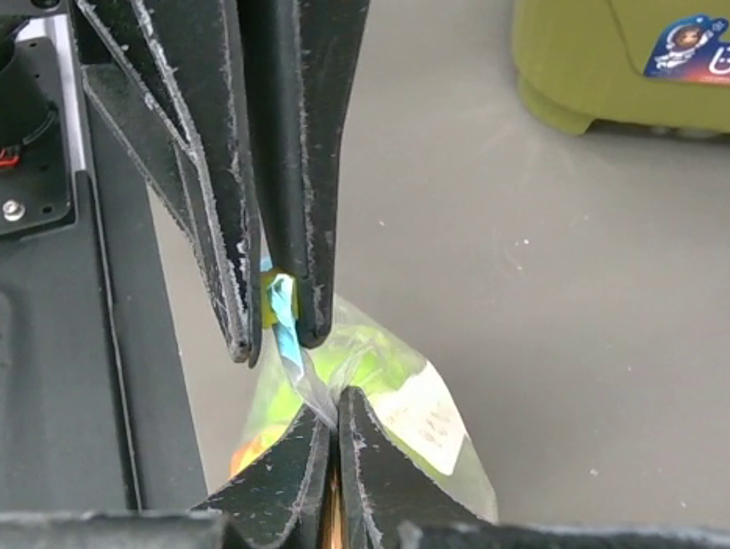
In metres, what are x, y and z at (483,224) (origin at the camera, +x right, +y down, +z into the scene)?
(0.077, -0.032, 0.402)

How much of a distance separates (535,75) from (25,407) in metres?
0.380

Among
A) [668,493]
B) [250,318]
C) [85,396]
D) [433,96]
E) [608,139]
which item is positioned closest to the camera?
[250,318]

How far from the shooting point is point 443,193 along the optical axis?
41.8 centimetres

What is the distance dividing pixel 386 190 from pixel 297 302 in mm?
308

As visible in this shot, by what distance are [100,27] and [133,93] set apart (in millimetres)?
17

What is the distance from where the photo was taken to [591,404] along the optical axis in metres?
0.333

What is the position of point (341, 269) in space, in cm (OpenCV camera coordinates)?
(-1.5, -0.3, 38.5)

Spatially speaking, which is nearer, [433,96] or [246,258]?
[246,258]

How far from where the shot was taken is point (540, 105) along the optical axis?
1.448 ft

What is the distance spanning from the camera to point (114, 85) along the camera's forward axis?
139mm

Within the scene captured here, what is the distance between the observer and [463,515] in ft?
0.259

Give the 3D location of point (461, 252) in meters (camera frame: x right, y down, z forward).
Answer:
(0.061, -0.013, 0.391)

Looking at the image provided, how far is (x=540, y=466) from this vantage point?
1.030 ft

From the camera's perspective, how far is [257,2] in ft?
0.352

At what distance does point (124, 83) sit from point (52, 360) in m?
0.263

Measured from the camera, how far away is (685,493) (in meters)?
0.305

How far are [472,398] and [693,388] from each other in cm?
12.2

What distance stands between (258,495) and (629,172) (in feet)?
1.329

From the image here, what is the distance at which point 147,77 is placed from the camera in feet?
0.391

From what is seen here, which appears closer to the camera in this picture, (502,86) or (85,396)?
(85,396)

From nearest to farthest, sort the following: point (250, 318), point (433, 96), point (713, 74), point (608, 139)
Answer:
point (250, 318) < point (713, 74) < point (608, 139) < point (433, 96)

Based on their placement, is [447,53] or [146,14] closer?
[146,14]
